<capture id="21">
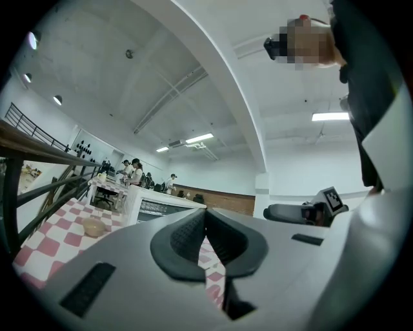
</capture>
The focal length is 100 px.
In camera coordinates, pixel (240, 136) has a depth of 3.4 metres.
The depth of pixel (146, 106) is 3.1 metres.
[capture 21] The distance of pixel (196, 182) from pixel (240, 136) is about 2.8 metres.
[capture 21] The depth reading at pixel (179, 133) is 4.3 metres.
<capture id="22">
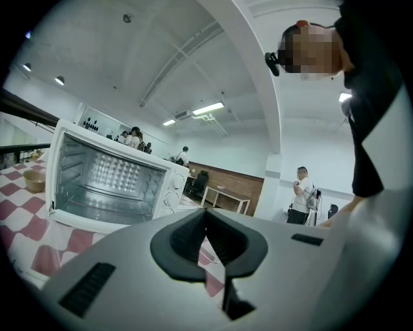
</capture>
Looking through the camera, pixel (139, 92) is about 3.4 metres away.
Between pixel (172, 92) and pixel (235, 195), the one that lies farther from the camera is pixel (172, 92).
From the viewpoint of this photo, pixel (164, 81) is 2.5 metres away.
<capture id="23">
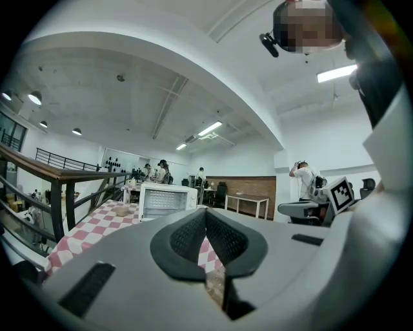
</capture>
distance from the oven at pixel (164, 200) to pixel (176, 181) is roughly 5.8 metres
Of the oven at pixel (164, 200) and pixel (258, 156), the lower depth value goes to the oven at pixel (164, 200).
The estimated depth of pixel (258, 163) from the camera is 3.2 metres.
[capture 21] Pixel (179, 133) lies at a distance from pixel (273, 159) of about 3.9 metres.
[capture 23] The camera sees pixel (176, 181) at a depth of 6.4 metres.
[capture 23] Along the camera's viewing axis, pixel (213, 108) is 3.0 metres out.
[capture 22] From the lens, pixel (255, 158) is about 2.9 metres away.
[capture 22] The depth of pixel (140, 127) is 4.8 metres.
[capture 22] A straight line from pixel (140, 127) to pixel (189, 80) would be 4.0 metres long.
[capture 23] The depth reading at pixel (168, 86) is 2.3 metres.
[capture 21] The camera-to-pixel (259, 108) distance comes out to 2.2 metres.
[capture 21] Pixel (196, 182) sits 4.6 metres from the camera.
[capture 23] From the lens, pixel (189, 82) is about 2.1 metres away.
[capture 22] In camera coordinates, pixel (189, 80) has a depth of 2.4 metres.
